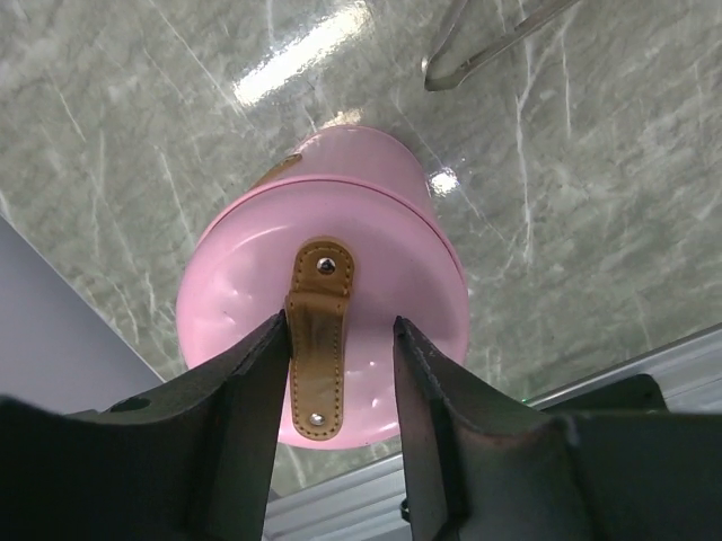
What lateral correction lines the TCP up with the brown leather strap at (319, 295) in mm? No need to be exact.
7mm left
